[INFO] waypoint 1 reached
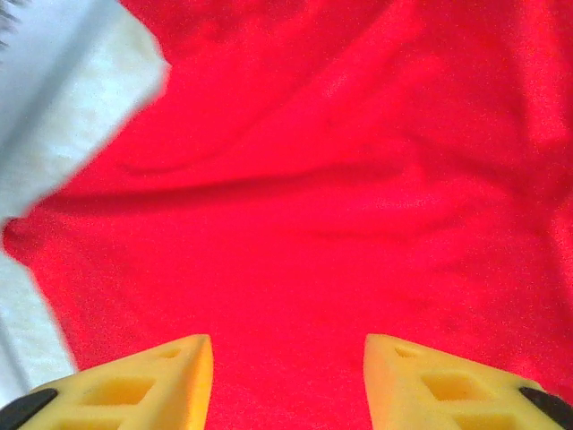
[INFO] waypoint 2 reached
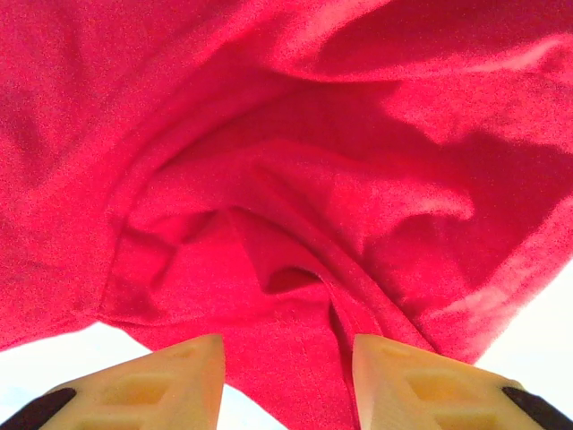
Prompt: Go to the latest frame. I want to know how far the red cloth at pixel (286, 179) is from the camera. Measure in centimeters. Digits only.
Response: 11.4

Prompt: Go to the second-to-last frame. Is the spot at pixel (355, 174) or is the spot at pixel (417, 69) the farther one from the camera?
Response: spot at pixel (355, 174)

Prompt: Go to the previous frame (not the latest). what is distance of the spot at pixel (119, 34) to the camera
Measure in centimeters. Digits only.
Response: 30.0

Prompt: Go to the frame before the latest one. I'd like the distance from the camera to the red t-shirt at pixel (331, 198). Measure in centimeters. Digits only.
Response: 23.1

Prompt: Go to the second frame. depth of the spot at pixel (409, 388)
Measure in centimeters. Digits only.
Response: 6.4

